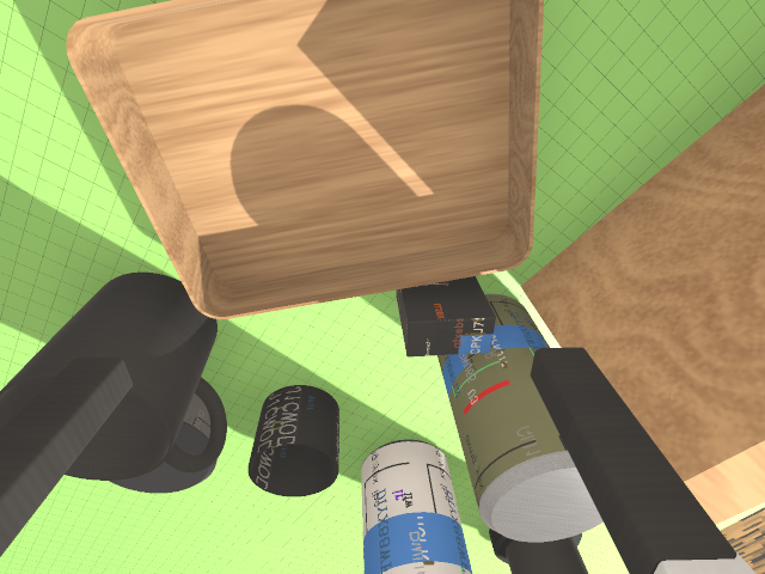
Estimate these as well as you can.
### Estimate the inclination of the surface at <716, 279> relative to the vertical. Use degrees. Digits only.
0

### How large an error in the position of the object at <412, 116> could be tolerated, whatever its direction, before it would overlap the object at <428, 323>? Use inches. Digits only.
0.2

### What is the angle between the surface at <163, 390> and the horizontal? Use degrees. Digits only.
90

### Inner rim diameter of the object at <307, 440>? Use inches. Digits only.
2.2

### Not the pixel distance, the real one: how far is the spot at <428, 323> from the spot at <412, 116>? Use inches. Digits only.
4.0

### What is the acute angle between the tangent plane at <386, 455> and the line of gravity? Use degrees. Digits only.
0

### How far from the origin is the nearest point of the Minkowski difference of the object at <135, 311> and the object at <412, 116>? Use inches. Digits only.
0.6

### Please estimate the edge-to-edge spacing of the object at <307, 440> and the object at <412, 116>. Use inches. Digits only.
3.5

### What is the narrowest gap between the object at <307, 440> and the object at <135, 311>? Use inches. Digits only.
0.8

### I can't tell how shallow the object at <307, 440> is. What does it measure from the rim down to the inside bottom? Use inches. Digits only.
1.7

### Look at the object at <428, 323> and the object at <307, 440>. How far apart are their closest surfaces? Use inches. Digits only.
3.8

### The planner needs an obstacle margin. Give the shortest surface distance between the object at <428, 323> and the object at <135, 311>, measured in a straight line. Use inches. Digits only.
4.5

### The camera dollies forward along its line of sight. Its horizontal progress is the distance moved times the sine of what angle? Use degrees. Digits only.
33

